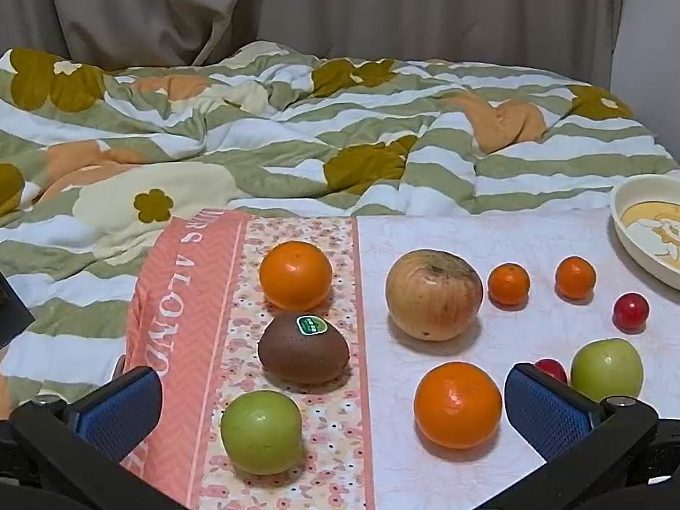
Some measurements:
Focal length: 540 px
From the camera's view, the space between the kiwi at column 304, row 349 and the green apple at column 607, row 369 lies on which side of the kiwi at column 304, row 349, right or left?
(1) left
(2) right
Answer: 2
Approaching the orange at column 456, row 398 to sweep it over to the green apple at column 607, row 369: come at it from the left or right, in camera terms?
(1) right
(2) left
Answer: 2
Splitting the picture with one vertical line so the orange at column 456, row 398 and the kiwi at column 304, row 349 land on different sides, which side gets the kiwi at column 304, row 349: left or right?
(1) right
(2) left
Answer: 2
